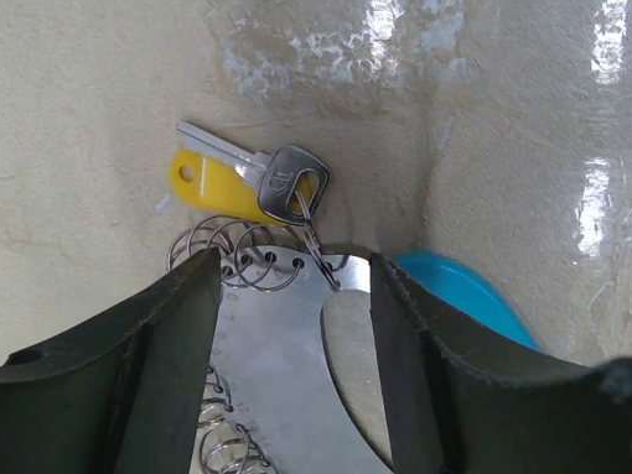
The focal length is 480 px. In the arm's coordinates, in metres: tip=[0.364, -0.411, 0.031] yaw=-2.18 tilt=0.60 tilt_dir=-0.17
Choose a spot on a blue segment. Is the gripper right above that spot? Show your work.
Blue segment: at (443, 276)
Going straight down, the gripper lands at: (307, 240)
Gap right in the image ≈ 0.045 m
Gap up in the image ≈ -0.007 m
Image right, in the arm's axes = (cos(yaw), sin(yaw)) = (cos(-2.18), sin(-2.18)) = (-0.572, -0.820)
Image up, in the arm's axes = (-sin(yaw), cos(yaw)) = (0.820, -0.572)
Move = gap right × image right + gap up × image up = 0.045 × (-0.572, -0.820) + (-0.007) × (0.820, -0.572) = (-0.031, -0.033) m
Target = tip + move = (0.364, -0.411) + (-0.031, -0.033) = (0.333, -0.444) m
Distance to move = √((-0.031)² + (-0.033)²) = 0.045 m
Lined up (within 0.02 m)? 0.045 ≥ 0.02, so no
